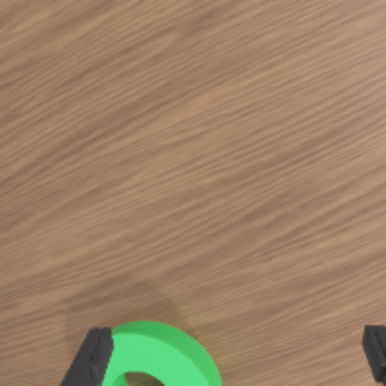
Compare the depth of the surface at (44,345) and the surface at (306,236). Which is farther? the surface at (44,345)
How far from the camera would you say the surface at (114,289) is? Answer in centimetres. 22.3 cm
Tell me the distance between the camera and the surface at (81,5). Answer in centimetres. 22.0 cm
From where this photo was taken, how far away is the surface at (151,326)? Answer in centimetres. 21.2 cm
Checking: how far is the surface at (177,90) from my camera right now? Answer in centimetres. 20.9 cm
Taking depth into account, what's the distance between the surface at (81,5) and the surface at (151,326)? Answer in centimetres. 16.7 cm
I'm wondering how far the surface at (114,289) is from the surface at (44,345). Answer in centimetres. 6.0 cm
